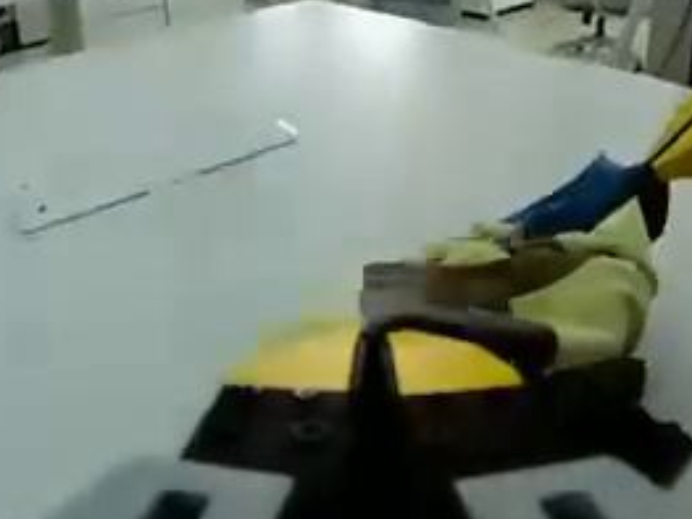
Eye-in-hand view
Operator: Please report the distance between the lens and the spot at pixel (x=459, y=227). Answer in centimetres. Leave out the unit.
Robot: 41.4
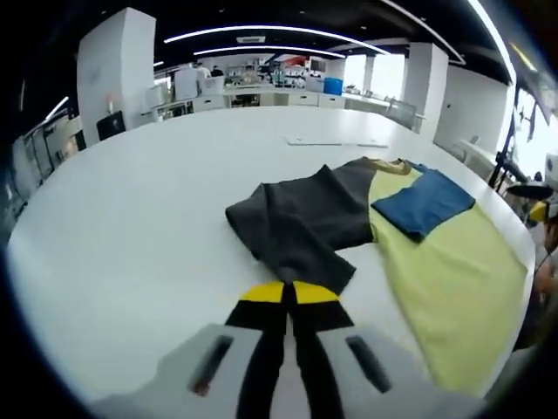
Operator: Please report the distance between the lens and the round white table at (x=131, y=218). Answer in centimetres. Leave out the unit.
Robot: 19.4
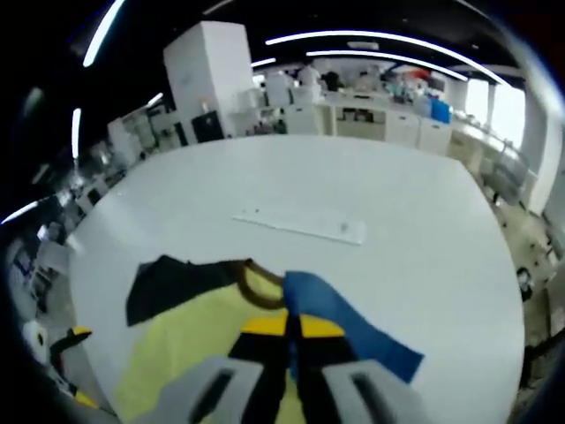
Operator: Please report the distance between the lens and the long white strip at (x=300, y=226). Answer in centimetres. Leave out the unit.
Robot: 37.7
